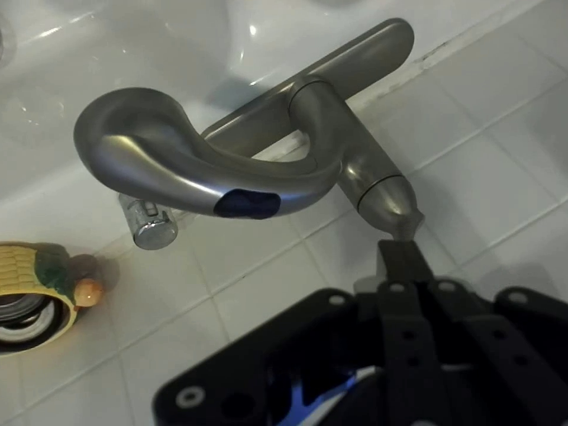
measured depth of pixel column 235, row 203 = 0.226 metres.
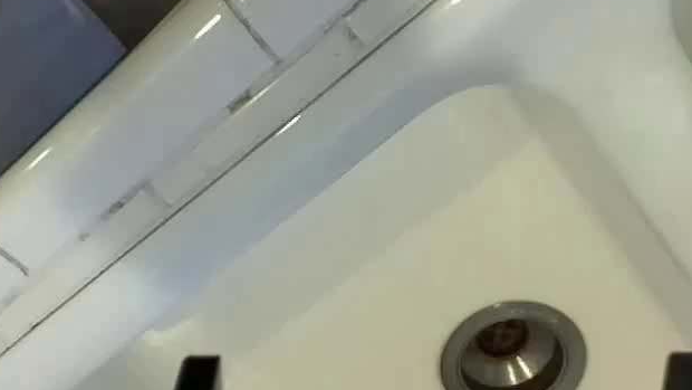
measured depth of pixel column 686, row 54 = 0.395 metres.
